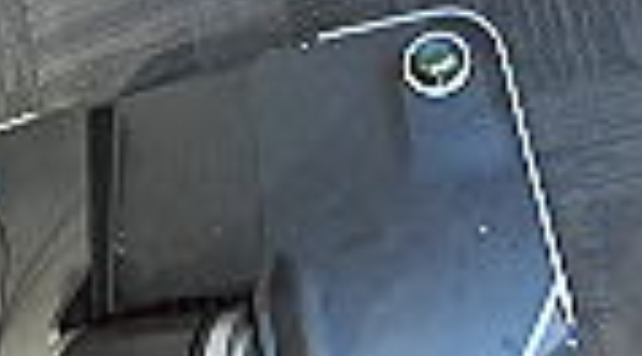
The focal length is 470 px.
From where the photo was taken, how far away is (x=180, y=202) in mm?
486

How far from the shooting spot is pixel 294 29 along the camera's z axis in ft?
2.412

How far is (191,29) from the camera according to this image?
0.767 metres

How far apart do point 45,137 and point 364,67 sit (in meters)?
0.360

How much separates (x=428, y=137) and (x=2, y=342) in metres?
0.483

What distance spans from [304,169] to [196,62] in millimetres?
423

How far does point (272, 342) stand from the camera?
376mm

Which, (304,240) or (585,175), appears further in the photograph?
(585,175)

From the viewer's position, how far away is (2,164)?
1.671 feet

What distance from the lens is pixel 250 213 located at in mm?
464

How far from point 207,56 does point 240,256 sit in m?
0.424

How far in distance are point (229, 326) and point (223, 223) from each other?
13.3 centimetres

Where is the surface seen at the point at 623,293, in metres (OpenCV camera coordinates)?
(0.377, 0.146, 0.628)

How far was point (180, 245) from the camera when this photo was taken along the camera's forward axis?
472mm

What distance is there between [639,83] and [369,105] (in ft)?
1.395

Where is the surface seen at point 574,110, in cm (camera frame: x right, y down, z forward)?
(33.1, -8.9, 65.5)

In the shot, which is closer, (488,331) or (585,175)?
(488,331)

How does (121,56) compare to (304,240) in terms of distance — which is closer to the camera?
(304,240)

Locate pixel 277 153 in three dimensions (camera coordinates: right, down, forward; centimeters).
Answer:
(-4.1, -2.3, 44.0)

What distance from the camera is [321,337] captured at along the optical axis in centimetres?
40.0

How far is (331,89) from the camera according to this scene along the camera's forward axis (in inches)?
17.26
